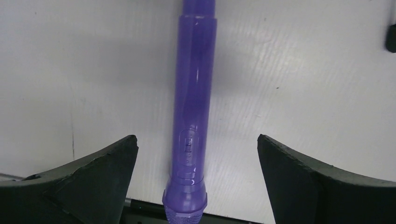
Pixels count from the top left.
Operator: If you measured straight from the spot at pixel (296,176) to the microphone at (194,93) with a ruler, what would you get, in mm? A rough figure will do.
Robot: 110
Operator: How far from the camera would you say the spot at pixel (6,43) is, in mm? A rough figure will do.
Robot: 200
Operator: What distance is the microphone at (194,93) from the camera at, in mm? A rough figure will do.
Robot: 176
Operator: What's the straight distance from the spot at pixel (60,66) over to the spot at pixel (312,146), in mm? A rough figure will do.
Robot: 287
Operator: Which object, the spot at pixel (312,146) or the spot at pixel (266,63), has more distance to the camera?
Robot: spot at pixel (312,146)
